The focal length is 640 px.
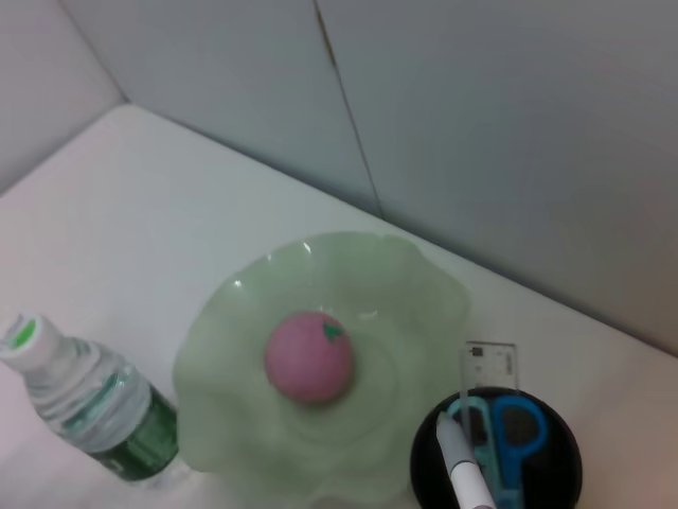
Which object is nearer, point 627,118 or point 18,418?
point 627,118

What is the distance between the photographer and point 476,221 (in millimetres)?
497

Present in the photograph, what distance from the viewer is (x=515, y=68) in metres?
0.363

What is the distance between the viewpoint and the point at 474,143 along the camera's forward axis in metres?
0.432

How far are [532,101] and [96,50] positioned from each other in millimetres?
579

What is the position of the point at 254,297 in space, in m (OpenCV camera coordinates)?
(-0.072, 0.032, 0.507)

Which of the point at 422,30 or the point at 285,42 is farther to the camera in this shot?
the point at 285,42

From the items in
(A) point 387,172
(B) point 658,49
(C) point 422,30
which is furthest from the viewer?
(A) point 387,172

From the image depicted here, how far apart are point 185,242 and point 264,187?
0.095 m

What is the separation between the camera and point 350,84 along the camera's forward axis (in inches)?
18.77

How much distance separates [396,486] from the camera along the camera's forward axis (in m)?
0.389

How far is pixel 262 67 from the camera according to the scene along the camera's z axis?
0.542 metres

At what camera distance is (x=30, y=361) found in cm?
34.9

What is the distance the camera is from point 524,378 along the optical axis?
45.4 cm

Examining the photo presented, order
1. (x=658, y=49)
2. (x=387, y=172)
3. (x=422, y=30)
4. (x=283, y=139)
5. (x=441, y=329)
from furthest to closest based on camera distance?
(x=283, y=139)
(x=387, y=172)
(x=441, y=329)
(x=422, y=30)
(x=658, y=49)

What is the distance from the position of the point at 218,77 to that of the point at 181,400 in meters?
0.314

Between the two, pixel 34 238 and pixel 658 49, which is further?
pixel 34 238

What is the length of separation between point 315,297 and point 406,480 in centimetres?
17.2

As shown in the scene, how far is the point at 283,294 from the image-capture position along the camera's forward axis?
1.687 ft

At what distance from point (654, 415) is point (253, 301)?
0.962ft

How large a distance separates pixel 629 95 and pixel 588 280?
0.163 meters

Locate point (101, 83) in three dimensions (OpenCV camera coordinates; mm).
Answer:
(-301, -213, 796)

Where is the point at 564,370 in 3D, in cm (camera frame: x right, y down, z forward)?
(15.2, 8.0, 45.1)
